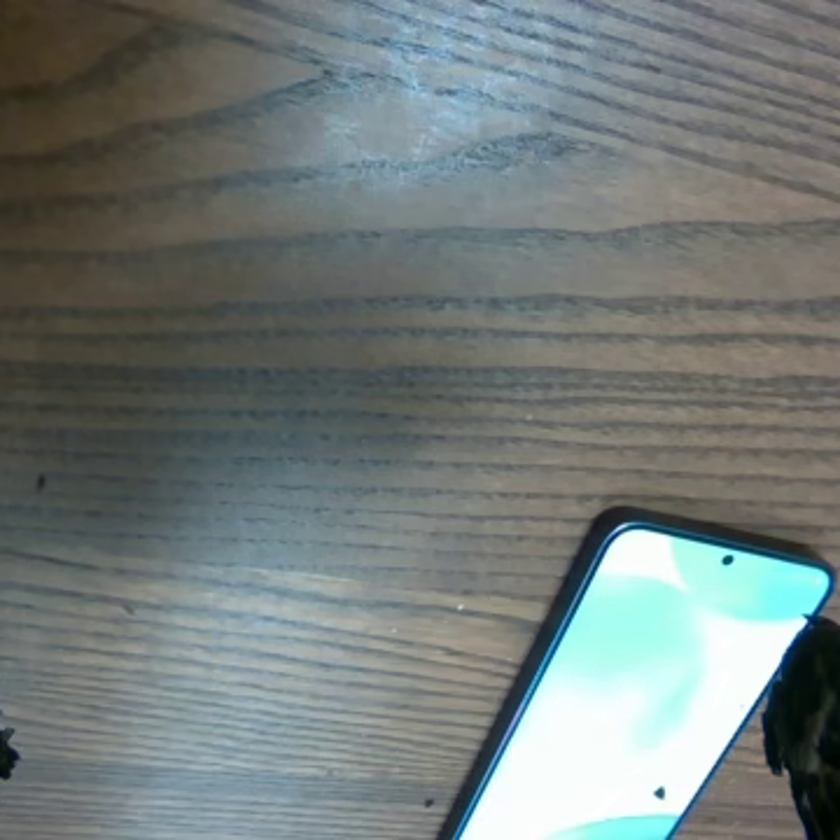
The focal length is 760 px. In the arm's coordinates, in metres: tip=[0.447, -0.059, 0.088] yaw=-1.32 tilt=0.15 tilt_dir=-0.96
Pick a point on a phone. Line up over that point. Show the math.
Phone: at (691, 596)
Where the gripper would land: (303, 410)
Offset right in the image ≈ 0.107 m
Offset up in the image ≈ -0.057 m
Image right, in the arm's axes = (cos(yaw), sin(yaw)) = (cos(-1.32), sin(-1.32)) = (0.248, -0.969)
Image up, in the arm's axes = (-sin(yaw), cos(yaw)) = (0.969, 0.248)
Move = offset right * image right + offset up * image up = 0.107 * (0.248, -0.969) + (-0.057) * (0.969, 0.248) = (-0.029, -0.118) m
Goal = tip + move = (0.447, -0.059) + (-0.029, -0.118) = (0.418, -0.177) m
Length of the move = sqrt((-0.029)^2 + (-0.118)^2) = 0.122 m
Lined up to begin with (within 0.02 m)? 0.122 >= 0.02, so no
